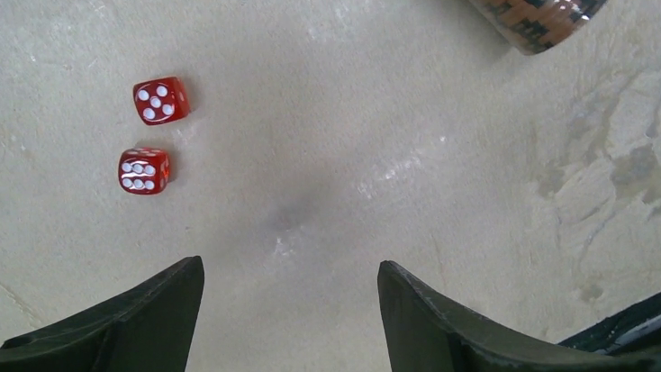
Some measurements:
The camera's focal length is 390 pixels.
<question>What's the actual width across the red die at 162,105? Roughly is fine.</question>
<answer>The red die at 162,105: about 2 centimetres.</answer>
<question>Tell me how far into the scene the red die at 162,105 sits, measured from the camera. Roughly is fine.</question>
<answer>Looks like 16 centimetres.</answer>
